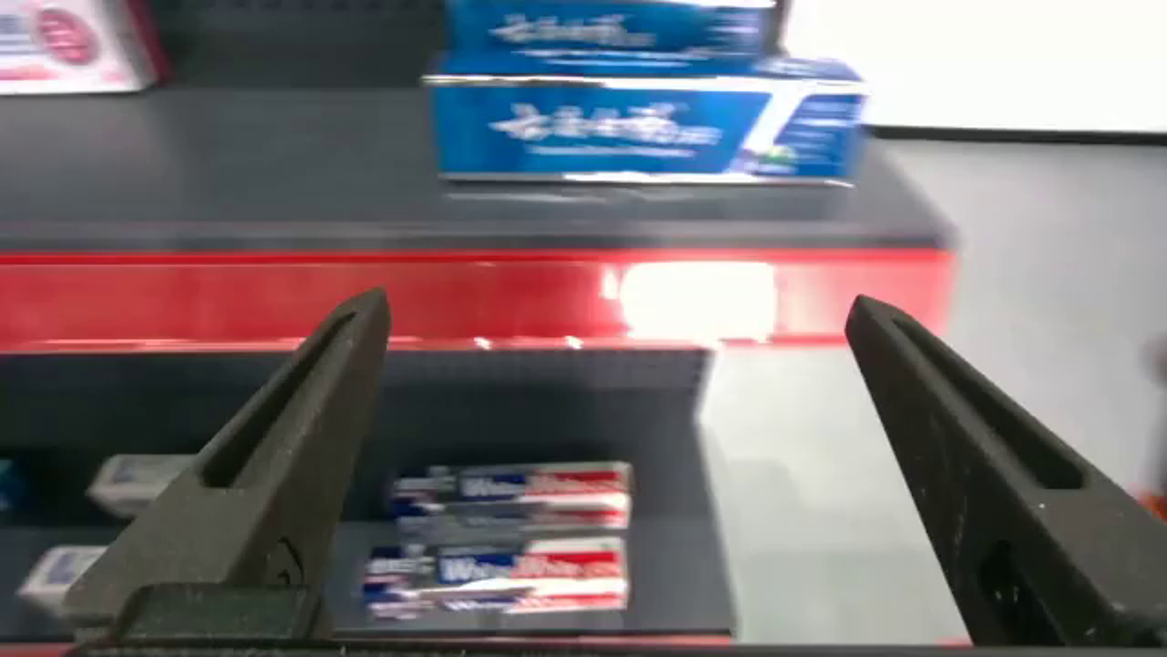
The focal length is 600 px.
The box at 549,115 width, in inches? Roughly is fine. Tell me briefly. The width across the box at 549,115 works out to 2 inches.
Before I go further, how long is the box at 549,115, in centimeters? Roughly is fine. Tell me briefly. The length of the box at 549,115 is about 17 centimeters.
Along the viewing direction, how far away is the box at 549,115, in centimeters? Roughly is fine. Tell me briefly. From where the picture was taken, the box at 549,115 is about 24 centimeters away.
